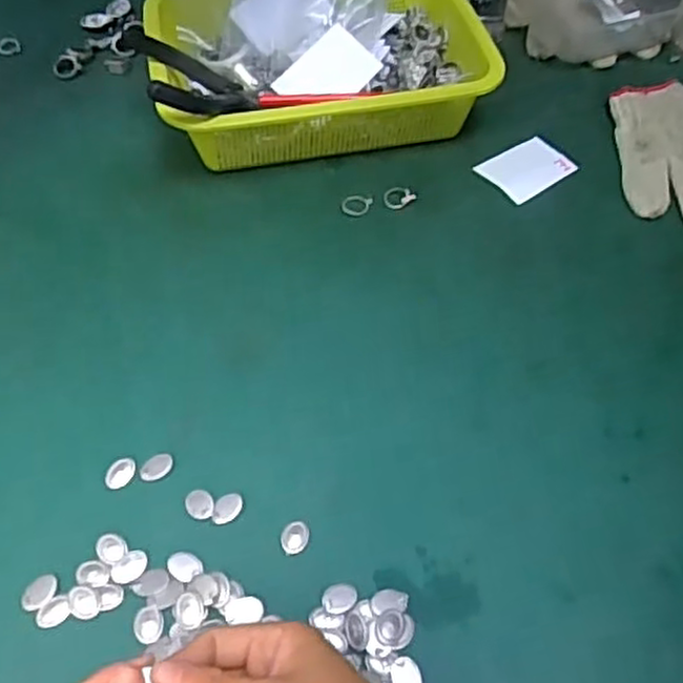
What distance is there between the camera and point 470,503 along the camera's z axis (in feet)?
1.448

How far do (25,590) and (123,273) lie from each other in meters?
0.219

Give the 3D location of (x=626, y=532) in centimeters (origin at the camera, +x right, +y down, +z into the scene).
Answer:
(16.6, 11.0, 43.7)

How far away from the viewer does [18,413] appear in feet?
1.556

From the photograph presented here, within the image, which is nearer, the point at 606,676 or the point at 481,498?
the point at 606,676

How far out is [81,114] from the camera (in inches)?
25.57

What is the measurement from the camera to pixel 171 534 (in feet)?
1.415

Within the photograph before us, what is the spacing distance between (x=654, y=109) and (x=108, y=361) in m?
0.515

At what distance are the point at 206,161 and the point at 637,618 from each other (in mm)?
433

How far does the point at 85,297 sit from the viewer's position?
528mm

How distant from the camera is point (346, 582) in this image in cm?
41.5

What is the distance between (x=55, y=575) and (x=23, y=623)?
26 millimetres

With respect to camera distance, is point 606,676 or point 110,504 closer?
point 606,676

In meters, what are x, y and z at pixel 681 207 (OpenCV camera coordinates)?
(0.278, -0.109, 0.598)

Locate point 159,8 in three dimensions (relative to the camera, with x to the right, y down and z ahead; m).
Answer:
(-0.153, -0.280, 0.623)

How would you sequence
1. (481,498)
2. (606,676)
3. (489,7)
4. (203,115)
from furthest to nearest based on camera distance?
(489,7) > (203,115) > (481,498) > (606,676)

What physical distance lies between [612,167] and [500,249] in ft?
0.468

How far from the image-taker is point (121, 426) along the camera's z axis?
1.548 ft

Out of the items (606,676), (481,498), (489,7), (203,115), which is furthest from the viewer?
(489,7)

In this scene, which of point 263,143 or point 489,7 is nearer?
point 263,143

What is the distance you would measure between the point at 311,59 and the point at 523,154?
19.8 cm

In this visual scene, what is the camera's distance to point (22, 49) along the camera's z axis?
0.703m

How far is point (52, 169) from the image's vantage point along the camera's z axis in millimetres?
605
